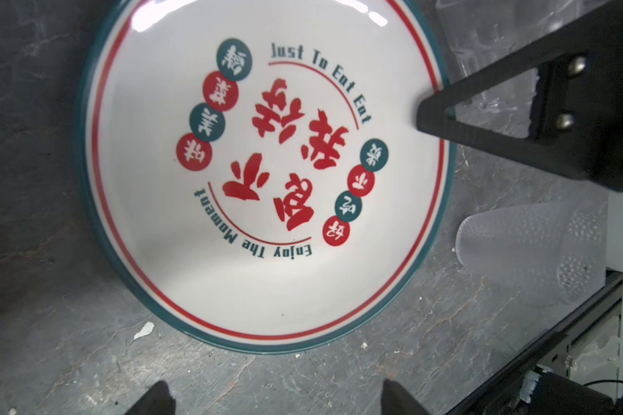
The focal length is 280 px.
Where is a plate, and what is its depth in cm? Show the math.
Location: (266, 164)
Edge pixels: (83, 165), (452, 165)
Size in the image = 452 - 83 = 369 px
True size ~ 20.6 cm
Distance from the camera = focal length * true size / size in the image = 280 * 20.6 / 369 = 15.6 cm
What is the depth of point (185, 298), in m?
0.146
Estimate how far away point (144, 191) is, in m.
0.138
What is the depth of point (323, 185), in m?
0.171
